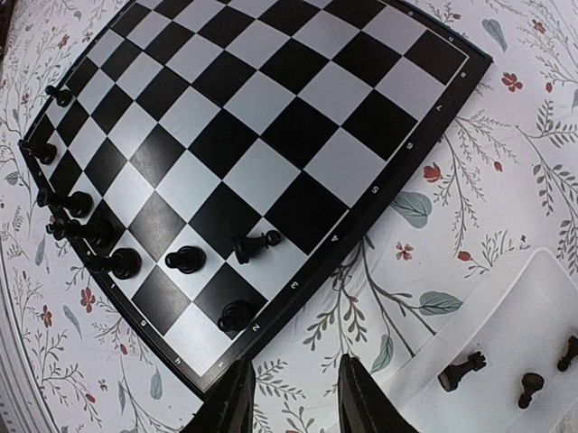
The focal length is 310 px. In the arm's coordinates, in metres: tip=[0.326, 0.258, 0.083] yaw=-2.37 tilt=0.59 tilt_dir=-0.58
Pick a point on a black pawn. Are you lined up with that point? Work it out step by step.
Black pawn: at (450, 378)
Spot straight below the gripper: (313, 323)
Gap right in the picture ≈ 0.077 m
Gap up in the picture ≈ -0.033 m
Picture right, in the arm's axes = (cos(yaw), sin(yaw)) = (cos(-2.37), sin(-2.37)) = (-0.717, -0.697)
Picture up, in the arm's axes = (-sin(yaw), cos(yaw)) = (0.697, -0.717)
Move = gap right × picture right + gap up × picture up = 0.077 × (-0.717, -0.697) + (-0.033) × (0.697, -0.717) = (-0.078, -0.030) m
Goal = tip + move = (0.326, 0.258) + (-0.078, -0.030) = (0.248, 0.228) m
Length of the move = √((-0.078)² + (-0.030)²) = 0.084 m
Lined up (within 0.02 m)? 0.084 ≥ 0.02, so no
